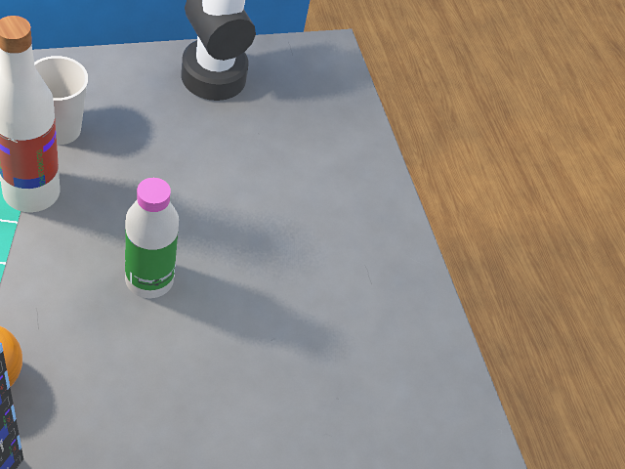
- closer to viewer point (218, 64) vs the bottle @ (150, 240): bottle @ (150, 240)
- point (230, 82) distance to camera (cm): 113.5
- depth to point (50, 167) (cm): 98.2
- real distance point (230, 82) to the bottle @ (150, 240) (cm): 30.1
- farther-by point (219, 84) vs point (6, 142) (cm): 19.8
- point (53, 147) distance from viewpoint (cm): 96.7
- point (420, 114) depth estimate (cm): 219.4
